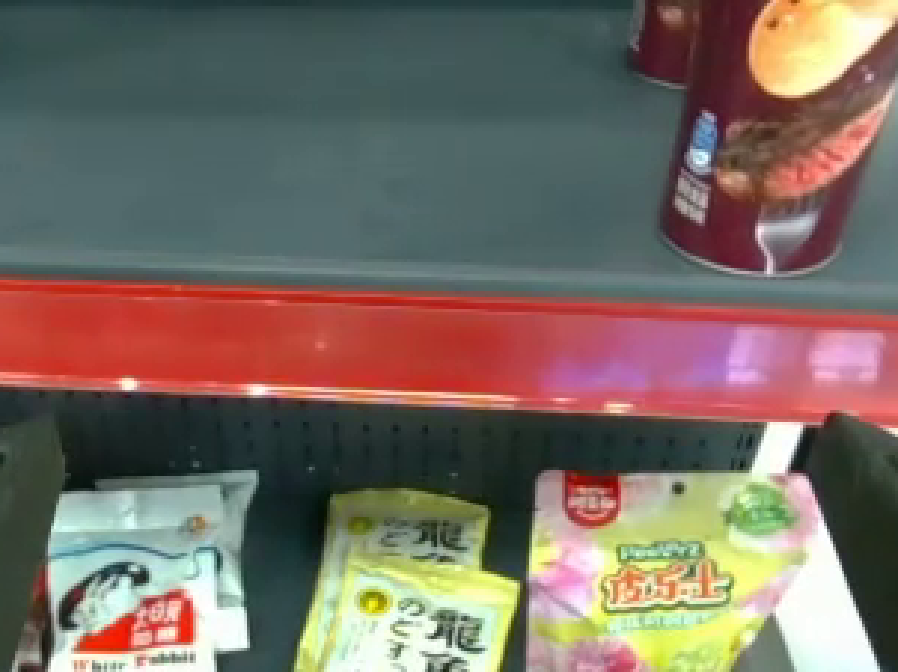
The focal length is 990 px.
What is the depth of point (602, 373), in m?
0.345
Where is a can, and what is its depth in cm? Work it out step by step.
Position in the image: (807, 37)
Endpoints: (690, 80), (885, 119)
Size in pixels = sqrt((885 - 690)**2 + (119 - 80)**2) = 199 px
True size ~ 6.1 cm
Distance = focal length * true size / size in pixels = 990 * 6.1 / 199 = 30.3 cm
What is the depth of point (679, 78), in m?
0.466
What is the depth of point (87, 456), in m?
0.857
